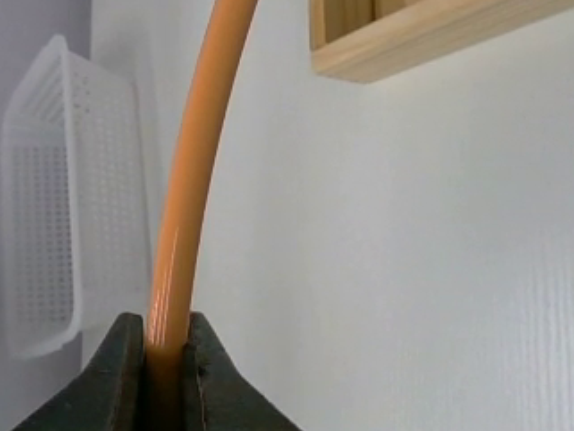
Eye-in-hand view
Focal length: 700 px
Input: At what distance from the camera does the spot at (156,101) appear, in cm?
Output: Roughly 79.0 centimeters.
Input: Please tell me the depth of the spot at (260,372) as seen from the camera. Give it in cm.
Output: Roughly 59.8 centimeters.
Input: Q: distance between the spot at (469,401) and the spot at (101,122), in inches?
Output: Roughly 20.2 inches.
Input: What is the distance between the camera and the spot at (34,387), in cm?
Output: Roughly 97.4 centimeters.
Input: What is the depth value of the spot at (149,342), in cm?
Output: Roughly 11.6 centimeters.
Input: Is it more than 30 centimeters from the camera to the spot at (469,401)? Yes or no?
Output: Yes.
